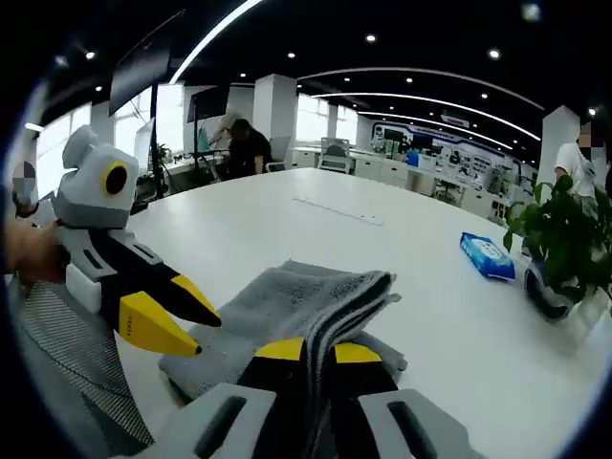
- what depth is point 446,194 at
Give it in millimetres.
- Approx. 3869 mm.
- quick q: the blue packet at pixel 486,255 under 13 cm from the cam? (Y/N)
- N.
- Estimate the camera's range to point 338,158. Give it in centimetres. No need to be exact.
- Approx. 272 cm.
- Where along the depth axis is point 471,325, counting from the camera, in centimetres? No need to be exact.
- Approx. 21 cm.
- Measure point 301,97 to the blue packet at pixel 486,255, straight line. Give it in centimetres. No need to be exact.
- Approx. 587 cm.
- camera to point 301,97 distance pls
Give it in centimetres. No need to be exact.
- Approx. 449 cm.
